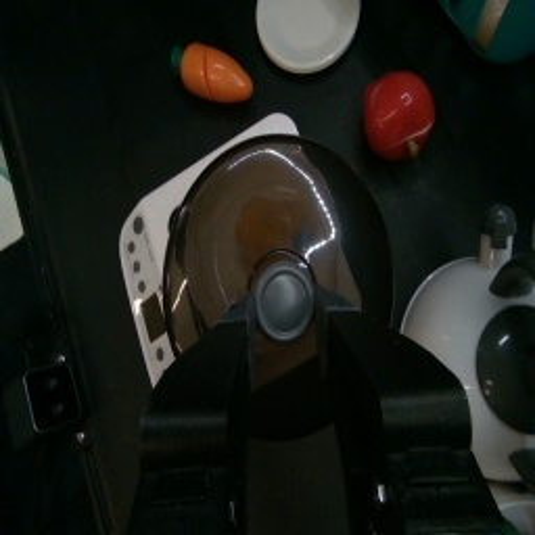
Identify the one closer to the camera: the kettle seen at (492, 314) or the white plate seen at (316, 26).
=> the kettle
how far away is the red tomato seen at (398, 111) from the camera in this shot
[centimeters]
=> 26.1 cm
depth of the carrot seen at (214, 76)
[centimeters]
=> 30.7 cm
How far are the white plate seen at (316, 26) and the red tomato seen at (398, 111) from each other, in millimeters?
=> 119 mm
